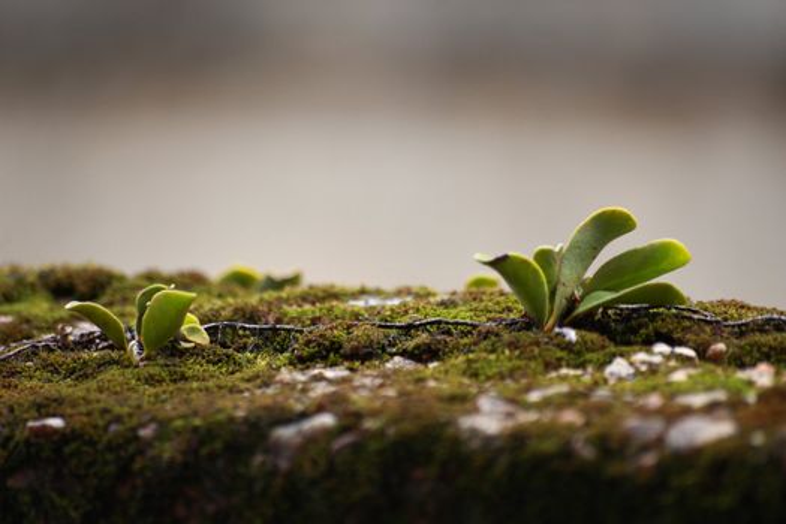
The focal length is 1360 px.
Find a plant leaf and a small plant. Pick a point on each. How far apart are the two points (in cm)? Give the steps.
Plant leaf: pixel (587, 253), depth: about 28.8 cm
Small plant: pixel (571, 264), depth: about 28.7 cm
Gap across the image: about 0.4 cm
Depth gap = 28.8 - 28.7 = 0.1 cm
Distance = sqrt(gap across the image^2 + depth gap^2) = sqrt(0.4^2 + 0.1^2) = 0.4 cm
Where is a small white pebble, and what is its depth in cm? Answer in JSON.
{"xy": [699, 431], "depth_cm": 21.6}
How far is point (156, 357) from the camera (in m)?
0.30
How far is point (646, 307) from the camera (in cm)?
29.0
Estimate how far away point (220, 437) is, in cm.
24.1
